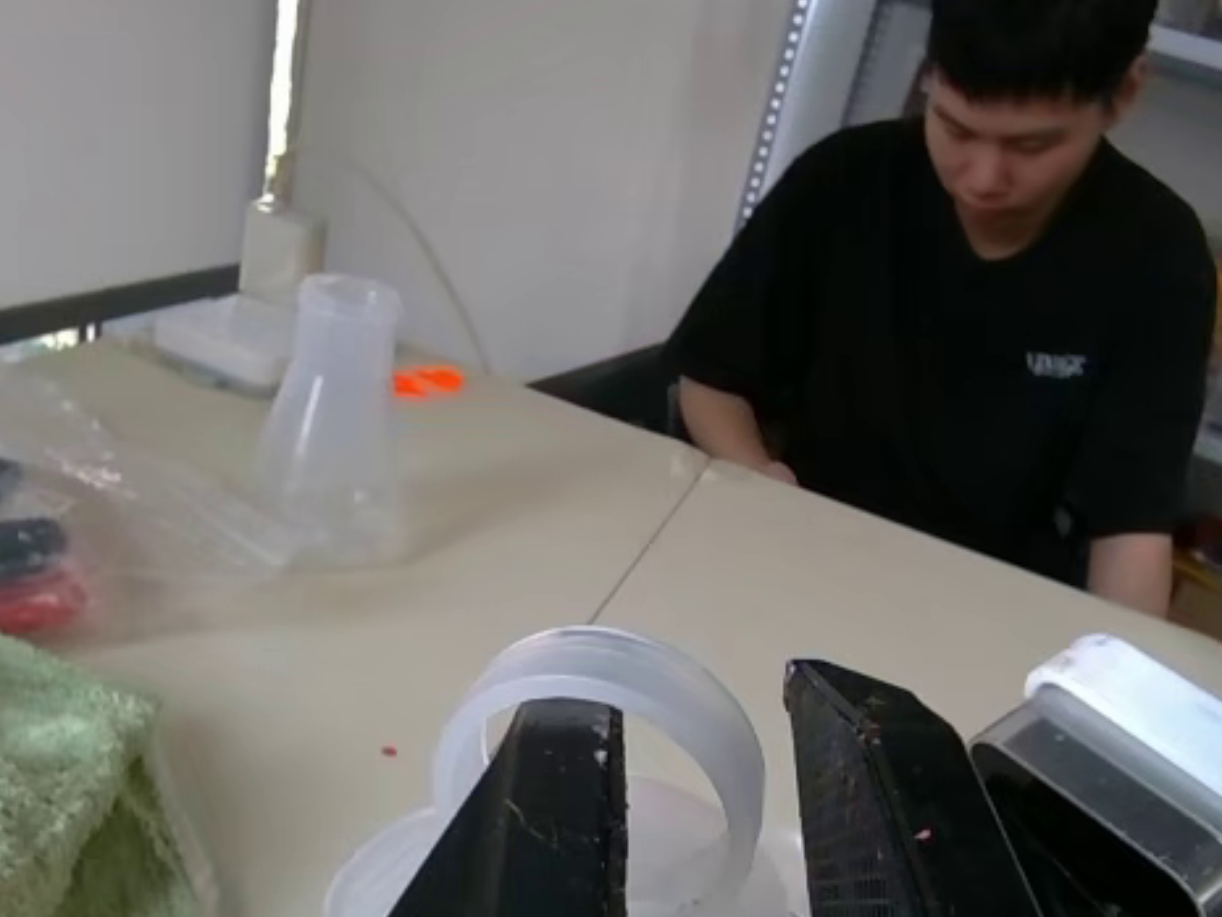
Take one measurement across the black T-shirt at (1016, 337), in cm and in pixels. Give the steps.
True span: about 47.4 cm
Endpoints: (738, 236), (1202, 405)
Apparent span = sqrt((1202 - 738)^2 + (405 - 236)^2) = 494 px
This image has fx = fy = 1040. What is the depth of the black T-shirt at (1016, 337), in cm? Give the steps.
Depth = focal length * true span / apparent span = 1040 * 47.4 / 494 = 99.8 cm
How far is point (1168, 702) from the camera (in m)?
0.144
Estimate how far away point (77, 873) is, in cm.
30.5
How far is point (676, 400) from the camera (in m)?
1.133
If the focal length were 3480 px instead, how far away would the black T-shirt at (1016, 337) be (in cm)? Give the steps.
Depth = focal length * true span / apparent span = 3480 * 47.4 / 494 = 333.9 cm
